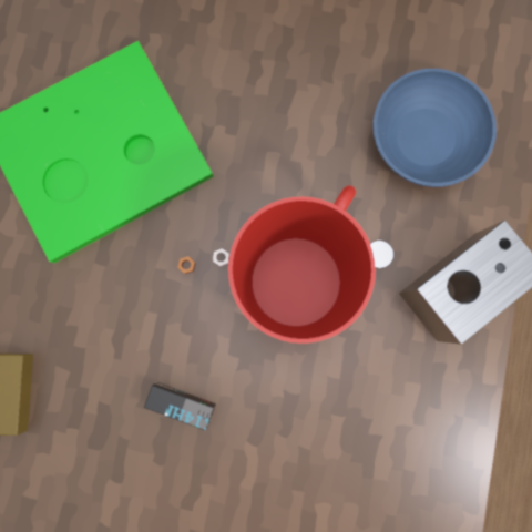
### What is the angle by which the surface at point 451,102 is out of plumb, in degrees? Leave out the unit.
56

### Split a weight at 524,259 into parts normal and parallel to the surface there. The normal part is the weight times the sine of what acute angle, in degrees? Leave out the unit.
90

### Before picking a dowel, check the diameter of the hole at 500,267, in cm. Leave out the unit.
0.8

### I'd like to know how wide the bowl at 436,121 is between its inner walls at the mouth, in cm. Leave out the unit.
9.7

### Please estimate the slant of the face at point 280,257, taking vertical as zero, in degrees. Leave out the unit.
90

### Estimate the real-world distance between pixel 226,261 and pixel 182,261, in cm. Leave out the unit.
3.8

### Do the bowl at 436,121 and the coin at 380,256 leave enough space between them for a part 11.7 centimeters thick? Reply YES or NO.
NO

